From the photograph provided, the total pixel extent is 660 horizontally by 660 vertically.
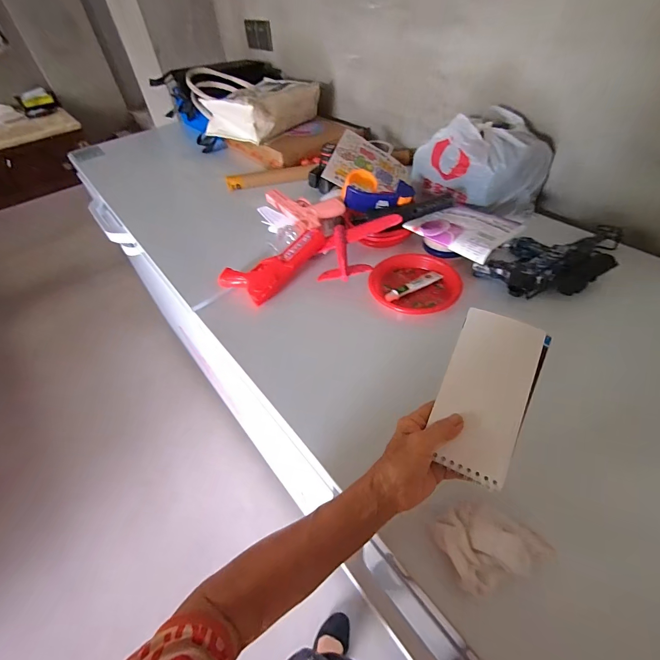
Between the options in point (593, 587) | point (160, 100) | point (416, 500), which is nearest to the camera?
point (416, 500)

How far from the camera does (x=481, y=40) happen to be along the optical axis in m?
0.77

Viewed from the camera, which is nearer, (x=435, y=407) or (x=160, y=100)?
(x=435, y=407)

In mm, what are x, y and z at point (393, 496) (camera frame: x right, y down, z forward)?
(60, 156, 319)

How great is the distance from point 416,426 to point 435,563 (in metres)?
0.15

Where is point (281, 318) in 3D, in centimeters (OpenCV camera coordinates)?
(-9.1, -2.1, 64.1)

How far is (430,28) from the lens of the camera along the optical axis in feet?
2.80

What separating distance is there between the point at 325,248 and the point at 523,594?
2.207ft

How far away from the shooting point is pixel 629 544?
0.43 m

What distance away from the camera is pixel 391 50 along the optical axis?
0.95 metres

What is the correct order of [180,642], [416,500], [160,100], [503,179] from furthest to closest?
[160,100]
[503,179]
[416,500]
[180,642]

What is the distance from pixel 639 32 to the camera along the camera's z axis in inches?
22.99

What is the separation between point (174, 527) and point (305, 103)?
70.84 inches

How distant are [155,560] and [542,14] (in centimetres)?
214.5

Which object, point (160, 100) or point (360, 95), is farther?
point (160, 100)

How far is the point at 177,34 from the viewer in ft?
4.70

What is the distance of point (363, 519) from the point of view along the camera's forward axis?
319 millimetres

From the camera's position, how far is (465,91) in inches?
33.12

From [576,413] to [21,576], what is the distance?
184.9 cm

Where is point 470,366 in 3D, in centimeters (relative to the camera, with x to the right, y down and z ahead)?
(15.6, 4.0, 37.6)

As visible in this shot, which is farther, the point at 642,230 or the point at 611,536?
the point at 642,230

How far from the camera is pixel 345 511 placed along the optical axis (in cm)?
32.3

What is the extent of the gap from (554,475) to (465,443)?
303 millimetres
